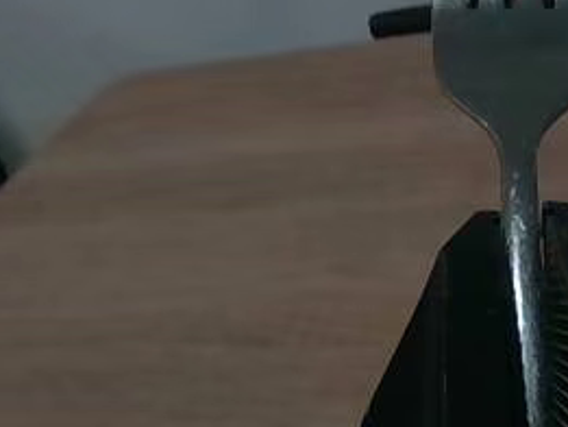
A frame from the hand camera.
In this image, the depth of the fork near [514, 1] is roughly 0.119 meters.
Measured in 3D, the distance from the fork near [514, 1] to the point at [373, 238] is 0.252 meters.
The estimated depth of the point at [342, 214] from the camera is 0.392 meters.
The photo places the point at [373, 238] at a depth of 0.368 meters.
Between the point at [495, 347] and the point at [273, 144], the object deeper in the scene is the point at [273, 144].
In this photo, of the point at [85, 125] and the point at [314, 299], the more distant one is the point at [85, 125].
